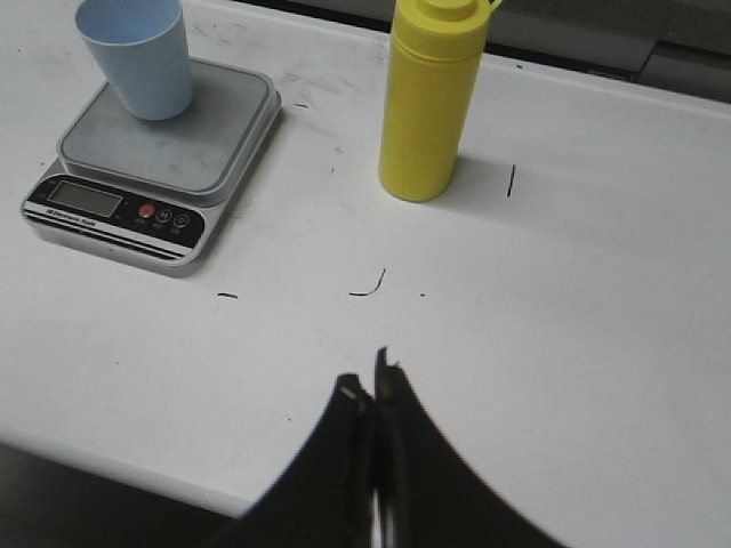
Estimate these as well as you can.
- pixel 82,348 depth estimate: 397 millimetres
- pixel 567,514 depth estimate: 350 millimetres
- pixel 229,227 depth estimate: 458 millimetres
- pixel 418,29 depth estimate: 347 millimetres
